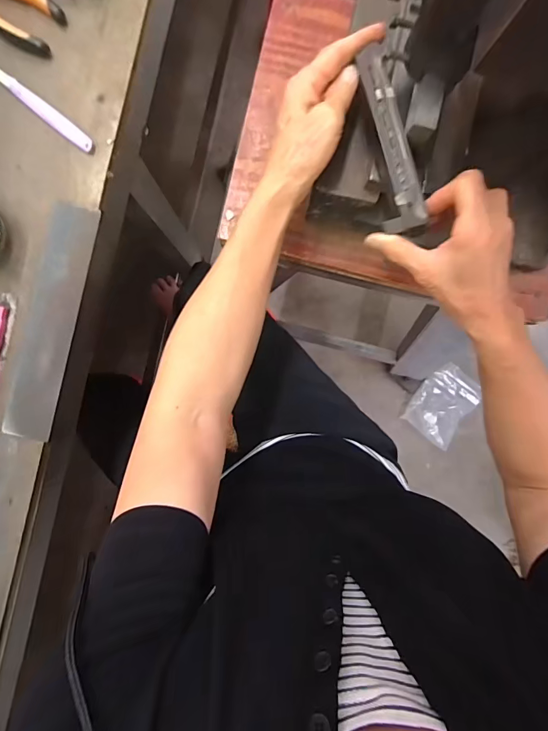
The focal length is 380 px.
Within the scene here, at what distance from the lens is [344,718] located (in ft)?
0.543

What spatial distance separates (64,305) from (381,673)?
400 millimetres

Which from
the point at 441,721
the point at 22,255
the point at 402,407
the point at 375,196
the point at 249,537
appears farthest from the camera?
the point at 402,407

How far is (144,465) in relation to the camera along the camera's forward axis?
0.980ft

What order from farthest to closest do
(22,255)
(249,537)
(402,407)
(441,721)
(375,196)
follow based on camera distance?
(402,407) > (22,255) > (375,196) > (249,537) > (441,721)

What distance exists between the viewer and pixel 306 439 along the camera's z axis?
1.732ft

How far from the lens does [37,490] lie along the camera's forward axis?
41.6 centimetres

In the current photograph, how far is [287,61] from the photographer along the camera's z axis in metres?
0.439

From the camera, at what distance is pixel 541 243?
41.0cm

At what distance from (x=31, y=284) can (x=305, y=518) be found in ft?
1.184

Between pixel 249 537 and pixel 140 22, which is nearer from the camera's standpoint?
pixel 249 537

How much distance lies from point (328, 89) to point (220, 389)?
26.7 cm

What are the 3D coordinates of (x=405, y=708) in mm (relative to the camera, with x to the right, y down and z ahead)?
(57, 149, 166)

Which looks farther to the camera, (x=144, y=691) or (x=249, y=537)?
(x=249, y=537)

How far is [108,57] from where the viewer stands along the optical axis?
39.6 centimetres

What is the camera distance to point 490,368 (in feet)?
1.115

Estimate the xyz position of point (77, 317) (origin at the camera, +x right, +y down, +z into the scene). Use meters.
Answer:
(-0.207, -0.050, 0.401)

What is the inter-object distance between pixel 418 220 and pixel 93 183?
325 millimetres

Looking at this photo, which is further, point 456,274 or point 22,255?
point 22,255

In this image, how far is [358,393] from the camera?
111.2 cm

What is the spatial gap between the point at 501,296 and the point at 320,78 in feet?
0.743

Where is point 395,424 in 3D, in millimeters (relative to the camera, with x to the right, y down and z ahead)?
(356, 172, 1114)

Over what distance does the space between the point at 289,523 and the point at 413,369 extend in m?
0.880
